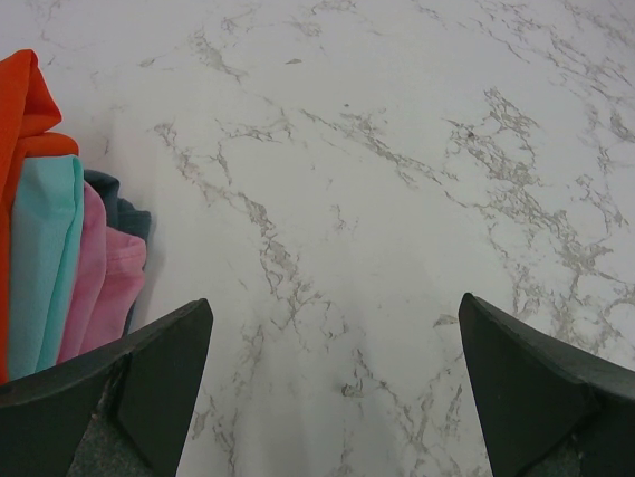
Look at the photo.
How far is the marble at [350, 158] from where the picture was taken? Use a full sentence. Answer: In camera coordinates, the marble at [350, 158] has a depth of 28.7 cm.
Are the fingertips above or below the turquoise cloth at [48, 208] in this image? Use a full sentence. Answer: In the image, the fingertips are below the turquoise cloth at [48, 208].
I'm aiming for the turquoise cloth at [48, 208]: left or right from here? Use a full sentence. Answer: Relative to my fingers, the turquoise cloth at [48, 208] is on my left.
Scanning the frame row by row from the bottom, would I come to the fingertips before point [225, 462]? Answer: No.
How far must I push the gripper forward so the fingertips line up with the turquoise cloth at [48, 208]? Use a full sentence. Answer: The forward distance from the fingertips along the approach axis to the turquoise cloth at [48, 208] is 4.3 cm.
